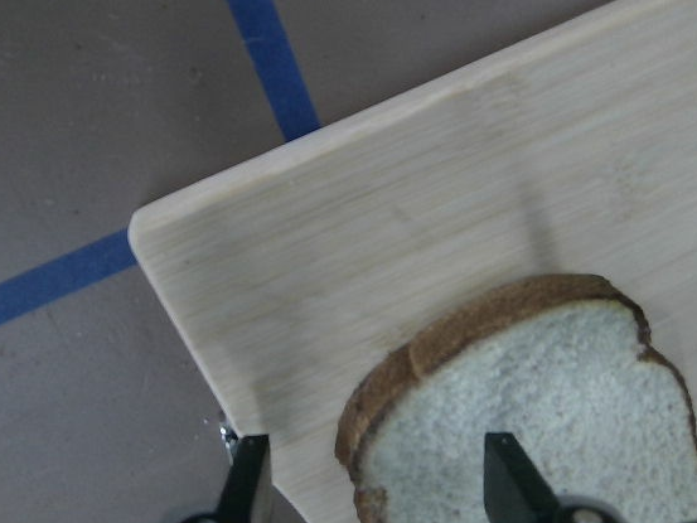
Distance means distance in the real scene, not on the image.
Straight-line distance, point (591,304) to point (693,495): 8.9 cm.
The scene depth at point (243,325) is 14.8 cm.
Point (322,43) sits 14.0 cm from the camera.
From point (330,374) to point (322,43) it is 8.6 cm.
For point (693,495) versus point (391,82), the deeper object is point (693,495).
The distance between the lens and point (337,262) is 14.8 cm.
The real-world distance between point (391,82) and point (337,262) is approximately 4.8 cm.
